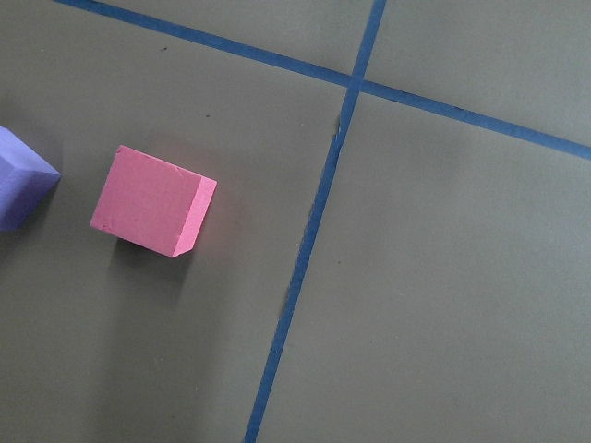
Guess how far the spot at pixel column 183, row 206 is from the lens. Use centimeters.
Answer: 28.3 cm
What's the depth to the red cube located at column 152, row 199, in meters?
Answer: 0.282 m
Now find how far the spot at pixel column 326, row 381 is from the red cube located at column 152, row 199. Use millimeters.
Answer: 207 mm
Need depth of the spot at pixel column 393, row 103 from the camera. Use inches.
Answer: 13.9 in
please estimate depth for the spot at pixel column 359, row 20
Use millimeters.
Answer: 351 mm
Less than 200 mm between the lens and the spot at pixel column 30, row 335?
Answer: No
